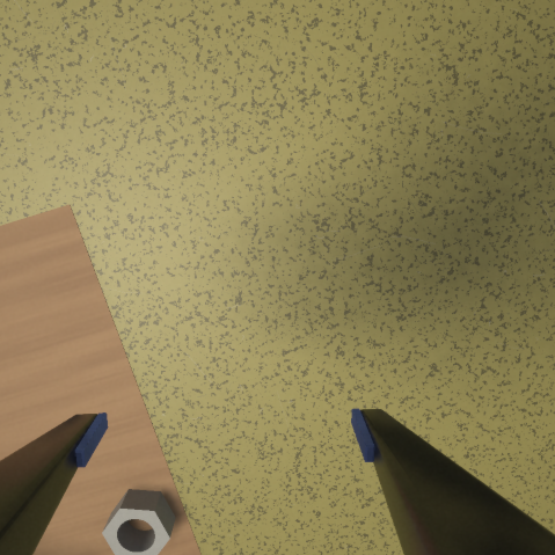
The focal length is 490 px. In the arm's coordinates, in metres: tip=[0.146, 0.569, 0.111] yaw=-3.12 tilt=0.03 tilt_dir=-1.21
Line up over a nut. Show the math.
Nut: pixel (136, 538)
Where the gripper would land: (246, 309)
Offset right in the image: about -0.064 m
Offset up in the image: about -0.132 m
Image right, in the arm's axes = (cos(yaw), sin(yaw)) = (cos(-3.12), sin(-3.12)) = (-1.000, -0.022)
Image up, in the arm's axes = (-sin(yaw), cos(yaw)) = (0.022, -1.000)
Move = offset right * image right + offset up * image up = -0.064 * (-1.000, -0.022) + (-0.132) * (0.022, -1.000) = (0.061, 0.133) m
Goal = tip + move = (0.146, 0.569) + (0.061, 0.133) = (0.207, 0.702) m
Distance to move = sqrt(0.061^2 + 0.133^2) = 0.146 m
Lined up before the move (within 0.02 m)? 0.146 >= 0.02, so no
